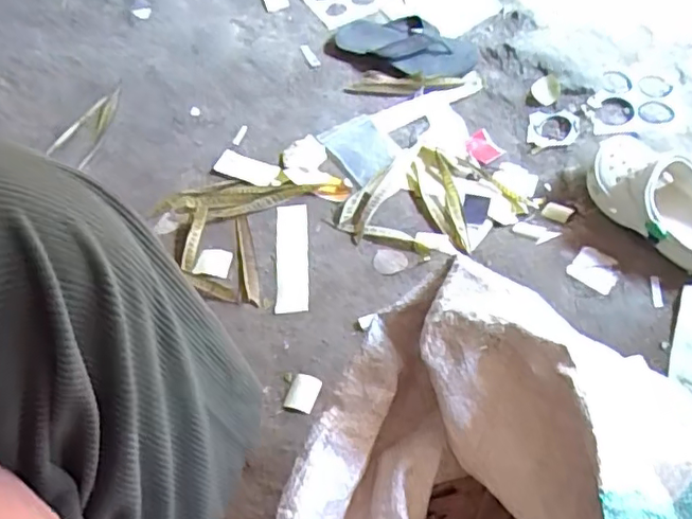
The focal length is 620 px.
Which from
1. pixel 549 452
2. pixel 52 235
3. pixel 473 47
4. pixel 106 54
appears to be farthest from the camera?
pixel 106 54

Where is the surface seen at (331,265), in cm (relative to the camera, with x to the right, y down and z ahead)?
(-1.9, 0.8, 87.4)

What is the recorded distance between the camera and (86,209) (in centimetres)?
30.0

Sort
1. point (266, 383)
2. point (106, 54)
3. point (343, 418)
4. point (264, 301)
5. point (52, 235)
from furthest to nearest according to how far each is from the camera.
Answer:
point (106, 54) > point (264, 301) > point (266, 383) > point (343, 418) > point (52, 235)

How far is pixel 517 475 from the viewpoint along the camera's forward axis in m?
0.427

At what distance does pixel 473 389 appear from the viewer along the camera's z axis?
1.423 feet

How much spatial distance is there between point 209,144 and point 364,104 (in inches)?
10.42

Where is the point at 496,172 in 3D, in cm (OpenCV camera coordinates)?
(23.3, -13.5, 94.6)

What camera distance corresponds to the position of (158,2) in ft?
4.048

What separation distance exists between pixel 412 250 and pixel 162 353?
0.549 m

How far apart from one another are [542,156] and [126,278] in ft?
2.547

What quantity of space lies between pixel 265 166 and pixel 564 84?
49.9 centimetres

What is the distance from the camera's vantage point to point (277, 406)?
741 millimetres

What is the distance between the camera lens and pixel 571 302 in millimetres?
777

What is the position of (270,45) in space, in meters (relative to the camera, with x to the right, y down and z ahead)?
(-0.136, -0.394, 1.160)

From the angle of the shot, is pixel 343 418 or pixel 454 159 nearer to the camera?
pixel 343 418

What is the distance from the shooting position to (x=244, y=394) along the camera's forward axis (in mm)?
507

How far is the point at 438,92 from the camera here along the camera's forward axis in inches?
40.78

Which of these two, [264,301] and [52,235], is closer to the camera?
[52,235]

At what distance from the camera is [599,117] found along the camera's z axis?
945mm

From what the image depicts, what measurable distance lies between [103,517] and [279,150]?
29.94 inches

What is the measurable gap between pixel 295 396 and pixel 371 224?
28.9 centimetres
